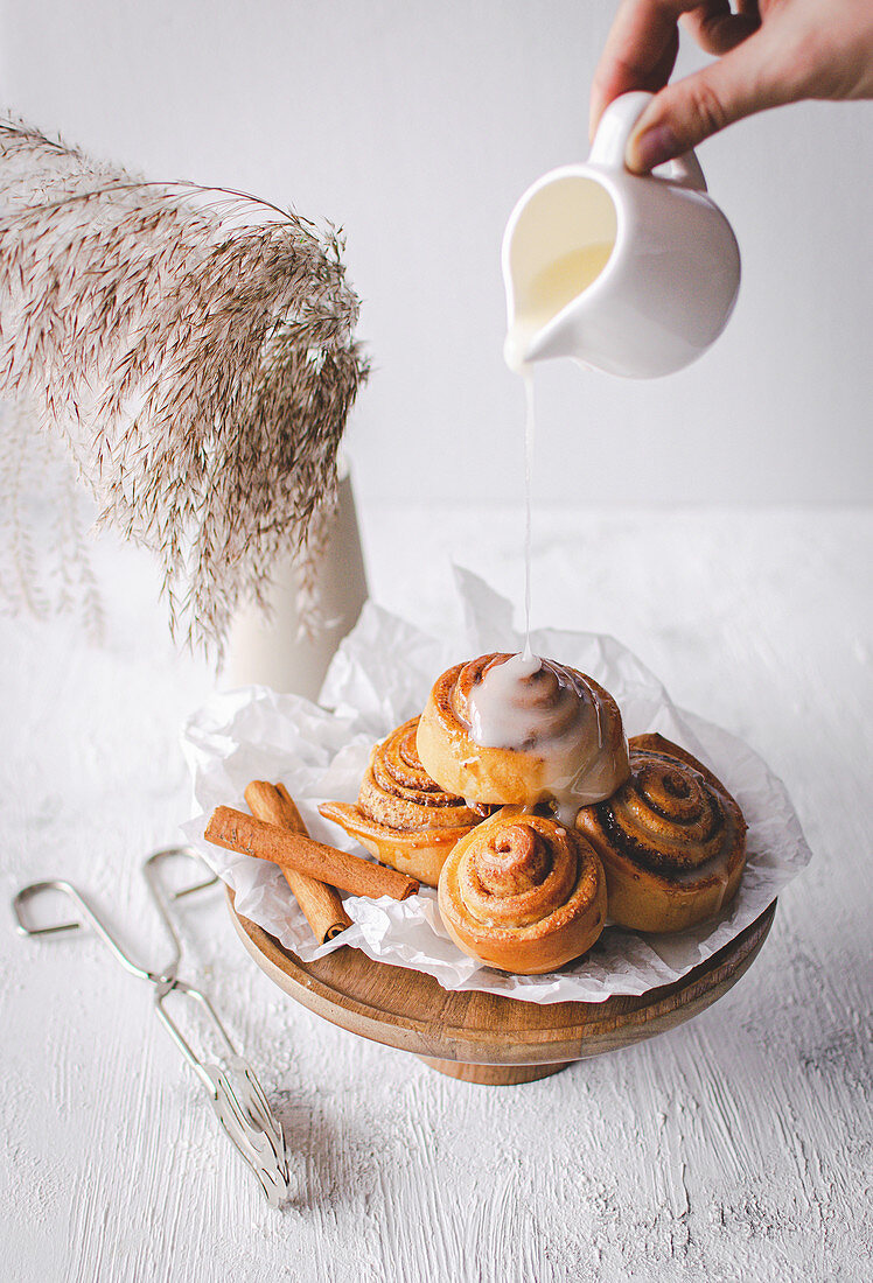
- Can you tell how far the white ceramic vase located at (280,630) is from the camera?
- 84.2 centimetres.
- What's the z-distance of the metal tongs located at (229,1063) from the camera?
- 68.8 centimetres.
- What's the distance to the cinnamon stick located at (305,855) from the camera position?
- 67.7 centimetres.
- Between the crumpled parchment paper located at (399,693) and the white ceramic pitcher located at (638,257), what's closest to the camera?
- The white ceramic pitcher.
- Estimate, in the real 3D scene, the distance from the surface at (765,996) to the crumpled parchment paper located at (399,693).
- 23.0 centimetres.
